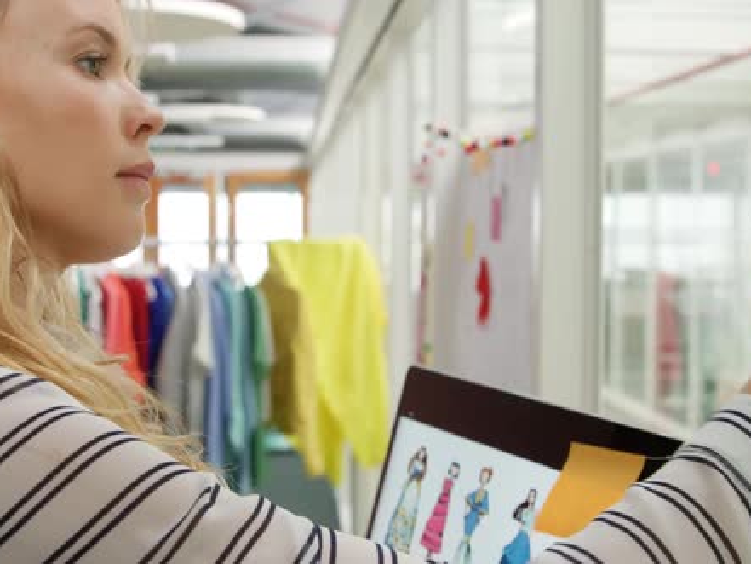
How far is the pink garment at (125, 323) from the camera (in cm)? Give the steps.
Opposite edges: (115, 273), (135, 381)
True size: about 35.8 cm
Size in the image = sqrt((135 - 115)^2 + (381 - 273)^2) = 110 px
Focal length: about 1000 px
Depth = focal length * true size / size in the image = 1000 * 35.8 / 110 = 325.5 cm
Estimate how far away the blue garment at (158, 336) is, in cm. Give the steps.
Opposite edges: (163, 268), (156, 389)
True size: about 40.8 cm
Size in the image = sqrt((163 - 156)^2 + (389 - 268)^2) = 121 px
Depth = focal length * true size / size in the image = 1000 * 40.8 / 121 = 337.2 cm
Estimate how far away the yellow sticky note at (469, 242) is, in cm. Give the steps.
Opposite edges: (470, 220), (468, 258)
True size: about 6.9 cm
Size in the image = sqrt((470 - 468)^2 + (258 - 220)^2) = 38 px
Depth = focal length * true size / size in the image = 1000 * 6.9 / 38 = 181.6 cm
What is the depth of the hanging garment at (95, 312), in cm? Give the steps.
Opposite edges: (95, 272), (98, 342)
True size: about 22.6 cm
Size in the image = sqrt((98 - 95)^2 + (342 - 272)^2) = 70 px
Depth = focal length * true size / size in the image = 1000 * 22.6 / 70 = 322.9 cm
